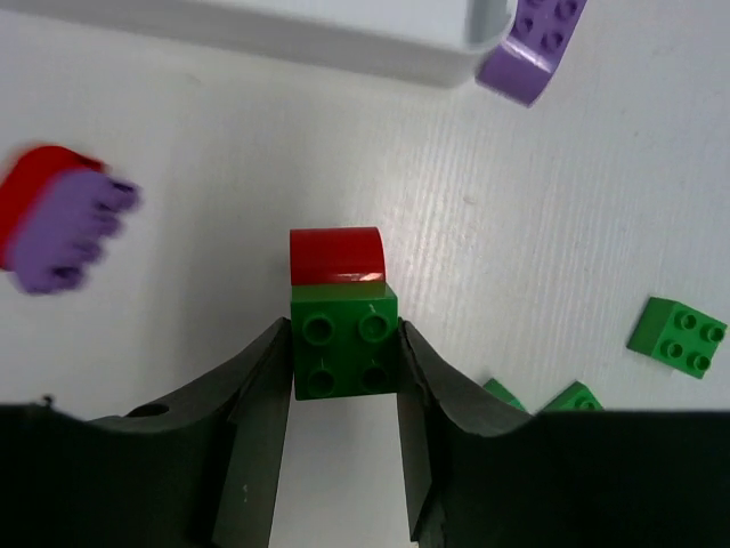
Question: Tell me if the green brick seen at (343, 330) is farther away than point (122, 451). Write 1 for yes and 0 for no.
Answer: 1

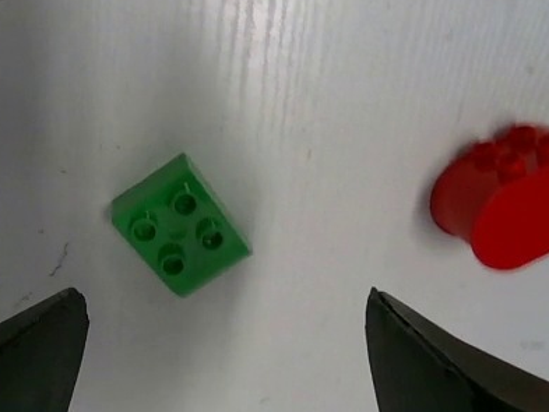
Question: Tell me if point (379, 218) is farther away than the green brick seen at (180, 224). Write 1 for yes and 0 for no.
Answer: 1

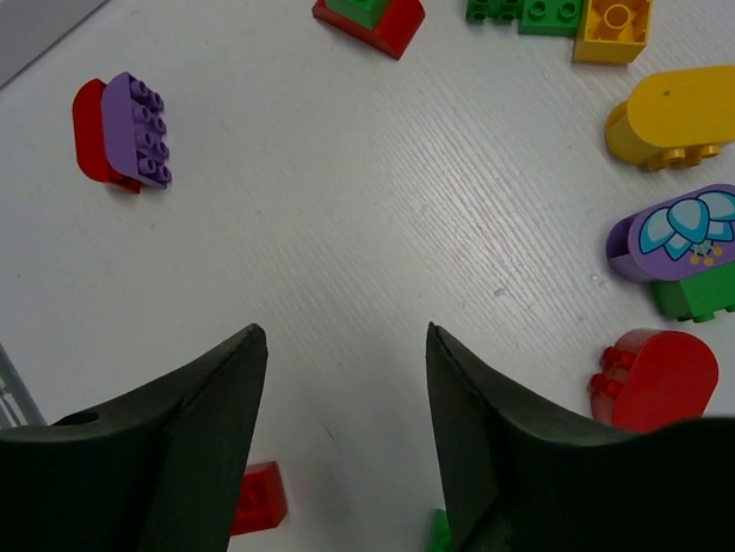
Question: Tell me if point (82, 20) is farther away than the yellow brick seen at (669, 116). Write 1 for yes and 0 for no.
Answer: 1

